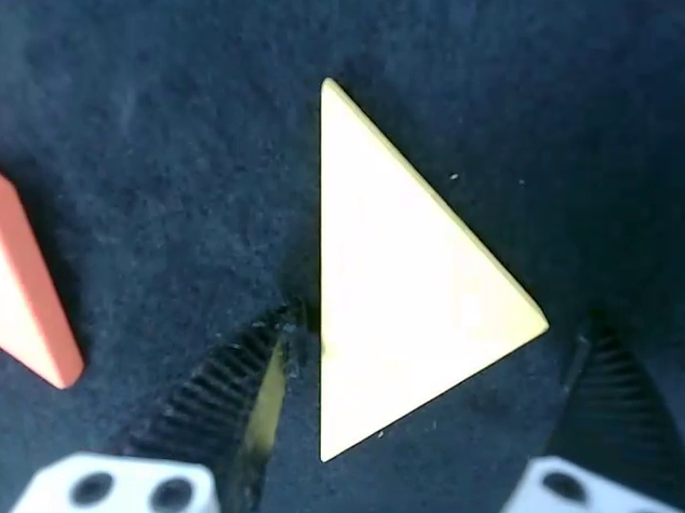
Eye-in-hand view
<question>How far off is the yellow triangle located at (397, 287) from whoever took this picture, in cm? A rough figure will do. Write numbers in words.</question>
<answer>Eleven centimetres.</answer>
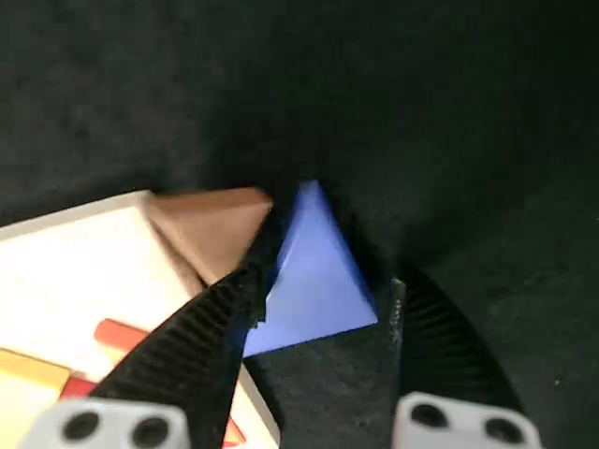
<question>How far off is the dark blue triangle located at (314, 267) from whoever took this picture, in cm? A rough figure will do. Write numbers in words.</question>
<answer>Twelve centimetres.</answer>
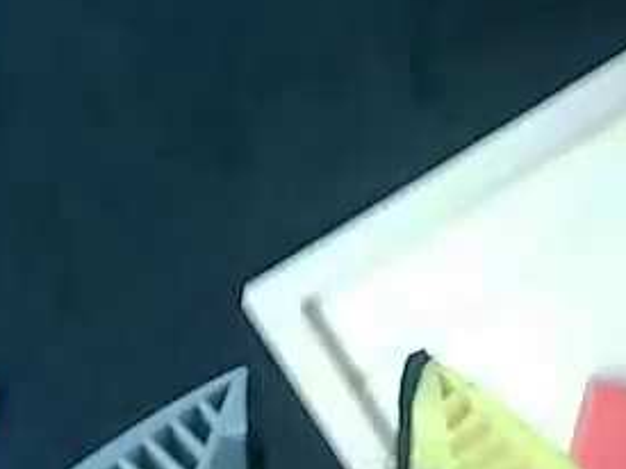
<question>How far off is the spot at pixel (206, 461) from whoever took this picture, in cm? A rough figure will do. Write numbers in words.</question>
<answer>Eleven centimetres.</answer>
